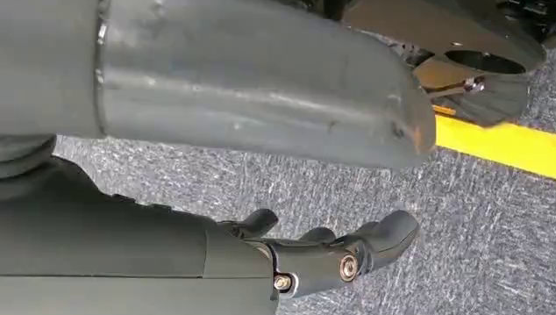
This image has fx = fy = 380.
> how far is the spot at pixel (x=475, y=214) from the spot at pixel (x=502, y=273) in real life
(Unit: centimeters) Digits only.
10
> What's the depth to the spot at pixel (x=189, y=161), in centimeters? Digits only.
89
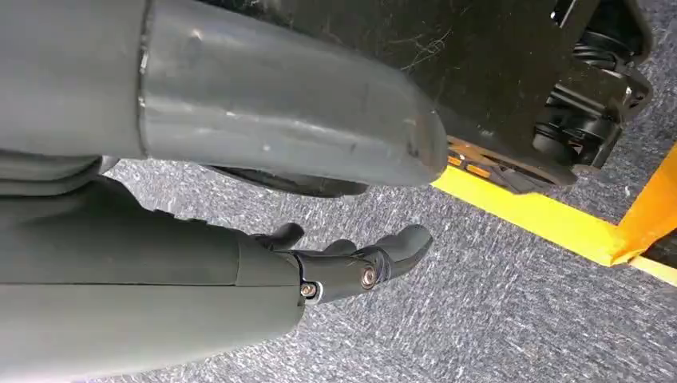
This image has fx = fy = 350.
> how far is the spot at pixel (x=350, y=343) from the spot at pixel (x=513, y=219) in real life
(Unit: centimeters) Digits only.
39
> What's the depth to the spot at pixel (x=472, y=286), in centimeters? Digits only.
59
